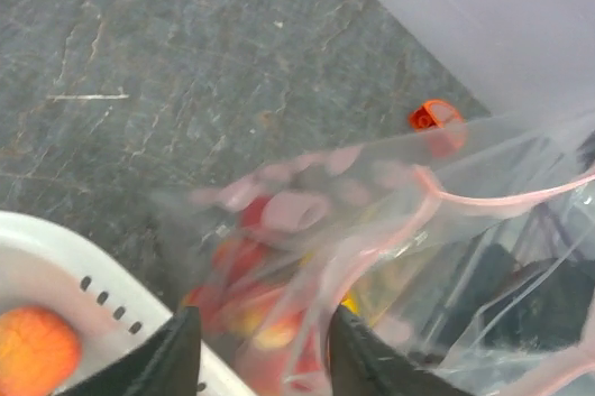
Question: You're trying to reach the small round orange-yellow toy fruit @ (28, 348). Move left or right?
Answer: left

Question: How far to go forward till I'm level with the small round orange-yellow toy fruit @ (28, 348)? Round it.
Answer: 7 centimeters

